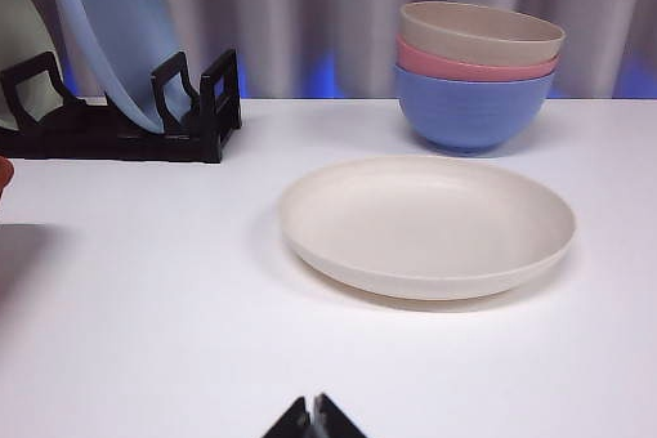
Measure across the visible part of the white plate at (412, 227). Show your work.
Actual span ≈ 19.0 cm
Edges: (282, 228), (575, 228)
Span in pixels = 575 - 282 = 293 px
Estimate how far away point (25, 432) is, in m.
0.271
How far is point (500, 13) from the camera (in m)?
0.578
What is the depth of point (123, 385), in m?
0.297
